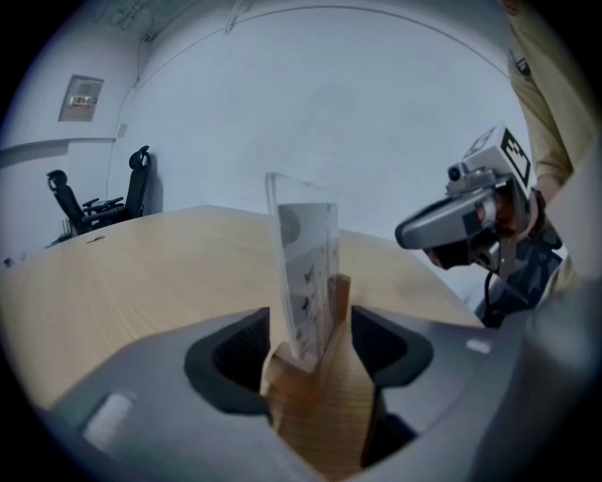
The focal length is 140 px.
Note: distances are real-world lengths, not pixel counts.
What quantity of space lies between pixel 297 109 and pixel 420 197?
653 mm

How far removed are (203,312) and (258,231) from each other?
1.009ft

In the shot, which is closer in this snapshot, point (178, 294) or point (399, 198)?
point (178, 294)

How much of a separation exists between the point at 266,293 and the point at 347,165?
1.816 feet

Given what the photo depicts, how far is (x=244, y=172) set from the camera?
0.619m

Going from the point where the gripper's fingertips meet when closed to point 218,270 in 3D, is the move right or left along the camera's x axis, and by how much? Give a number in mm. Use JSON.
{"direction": "left", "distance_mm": 155}

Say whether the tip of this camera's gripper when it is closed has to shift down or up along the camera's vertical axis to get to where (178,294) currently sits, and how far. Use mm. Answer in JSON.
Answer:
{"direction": "down", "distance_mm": 21}

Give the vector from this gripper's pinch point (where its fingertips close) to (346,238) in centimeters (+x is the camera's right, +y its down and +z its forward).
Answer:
(14.4, -5.6, 40.0)

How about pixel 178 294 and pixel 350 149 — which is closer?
pixel 178 294

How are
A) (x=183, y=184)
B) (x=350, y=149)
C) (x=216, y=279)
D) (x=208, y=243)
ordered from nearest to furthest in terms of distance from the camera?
(x=216, y=279) < (x=208, y=243) < (x=350, y=149) < (x=183, y=184)

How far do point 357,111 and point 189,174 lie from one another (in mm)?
964

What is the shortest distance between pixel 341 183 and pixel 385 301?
0.475m

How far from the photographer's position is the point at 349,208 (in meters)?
0.576

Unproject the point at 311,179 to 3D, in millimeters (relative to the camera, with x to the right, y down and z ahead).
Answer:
(27, -253, 571)

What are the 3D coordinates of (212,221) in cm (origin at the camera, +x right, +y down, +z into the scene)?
(-32.4, -6.1, 44.1)

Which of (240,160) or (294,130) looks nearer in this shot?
(294,130)

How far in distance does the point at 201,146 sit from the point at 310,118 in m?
0.627

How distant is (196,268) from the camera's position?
206 mm

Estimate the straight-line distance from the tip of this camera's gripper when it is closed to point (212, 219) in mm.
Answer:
510

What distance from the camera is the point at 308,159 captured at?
0.549m

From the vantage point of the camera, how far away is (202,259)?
0.234m

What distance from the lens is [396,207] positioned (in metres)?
0.533

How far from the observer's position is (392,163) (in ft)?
1.596

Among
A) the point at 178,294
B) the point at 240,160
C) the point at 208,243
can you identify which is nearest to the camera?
the point at 178,294

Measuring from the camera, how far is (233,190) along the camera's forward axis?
65.7cm

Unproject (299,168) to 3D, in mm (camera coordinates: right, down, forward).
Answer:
(-25, -300, 568)

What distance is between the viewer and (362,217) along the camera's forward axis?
575 mm
